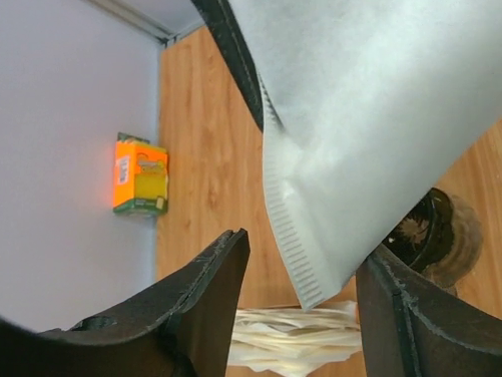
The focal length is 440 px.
Q: Lateral shift needed to align the end effector with the paper near 404,38? Report lengths in millimeters. Roughly is fine. Answer in JSON. Count right as positive.
A: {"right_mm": 25}
Q: Looking down the gripper's axis, how far ahead of the tips is the paper near 404,38? Report lengths in millimeters. Roughly is fine. Answer in JSON.
A: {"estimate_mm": 9}
